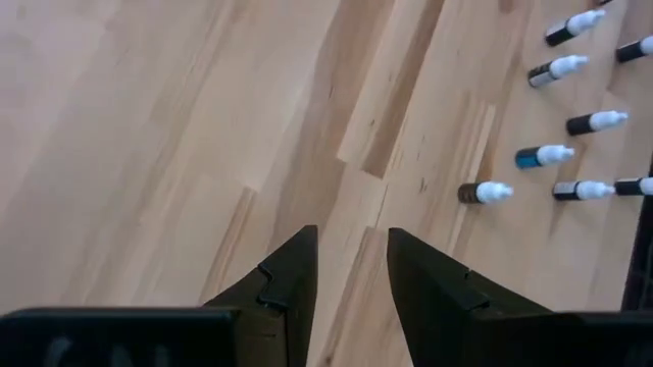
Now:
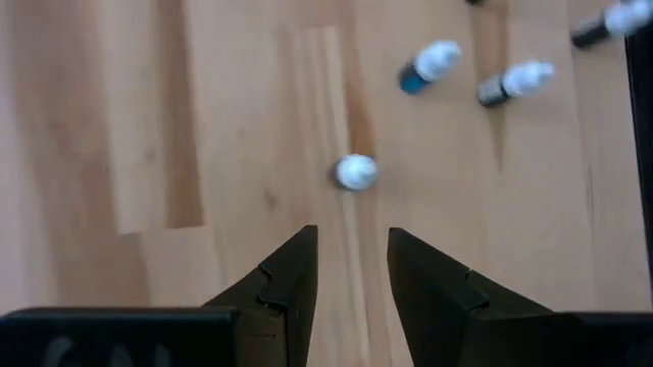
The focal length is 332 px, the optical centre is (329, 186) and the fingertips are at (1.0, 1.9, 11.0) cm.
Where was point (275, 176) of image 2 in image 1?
[430, 174]
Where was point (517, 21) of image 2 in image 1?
[590, 157]
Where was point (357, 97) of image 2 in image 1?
[489, 153]
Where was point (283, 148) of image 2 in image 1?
[441, 159]
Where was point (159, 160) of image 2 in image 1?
[376, 128]
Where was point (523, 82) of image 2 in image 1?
[592, 190]
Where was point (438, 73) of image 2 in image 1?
[551, 162]
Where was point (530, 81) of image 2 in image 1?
[597, 191]
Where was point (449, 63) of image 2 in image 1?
[562, 159]
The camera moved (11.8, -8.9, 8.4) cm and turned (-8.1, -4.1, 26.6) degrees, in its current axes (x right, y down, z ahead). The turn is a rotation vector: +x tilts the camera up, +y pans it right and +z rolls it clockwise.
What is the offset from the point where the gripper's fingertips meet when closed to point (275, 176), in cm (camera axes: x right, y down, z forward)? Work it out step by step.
In image 1: (430, 174)
Lens distortion: small
Corrected for the turn = (430, 174) rotated by (8.1, 4.1, -26.6) degrees = (431, 75)
Shift in x = 431 - 275 = 156 px
Pixels from centre = 431 - 329 = 102 px
Depth = (focal length * move right - pixels from centre * move ahead) / shift = (332 * 11.8 - 102 * 8.4) / 156 = (3917.6 - 856.8) / 156 = 3060.8 / 156 = 19.6 cm
Right of the camera = (x - centre x) * depth / focal length = (275 - 329) * 19.6 / 332 = -3.2 cm
Down from the camera = (y - centre y) * depth / focal length = (176 - 186) * 19.6 / 332 = -0.6 cm
Offset = (right, down, depth) - fingertips = (-3.2, -0.6, 19.6) - (1.0, 1.9, 11.0) = (-4.2, -2.5, 8.6) cm
Between the fingers? no
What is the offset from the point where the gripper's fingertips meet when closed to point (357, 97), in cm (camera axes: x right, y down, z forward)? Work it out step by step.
In image 1: (489, 153)
Lens distortion: small
Corrected for the turn = (489, 153) rotated by (8.1, 4.1, -26.6) degrees = (480, 24)
Shift in x = 480 - 357 = 123 px
Pixels from centre = 480 - 329 = 151 px
Depth = (focal length * move right - pixels from centre * move ahead) / shift = (332 * 11.8 - 151 * 8.4) / 123 = (3917.6 - 1268.4) / 123 = 2649.2 / 123 = 21.5 cm
Right of the camera = (x - centre x) * depth / focal length = (357 - 329) * 21.5 / 332 = 1.8 cm
Down from the camera = (y - centre y) * depth / focal length = (97 - 186) * 21.5 / 332 = -5.8 cm
Offset = (right, down, depth) - fingertips = (1.8, -5.8, 21.5) - (1.0, 1.9, 11.0) = (0.8, -7.7, 10.5) cm
Between the fingers? no
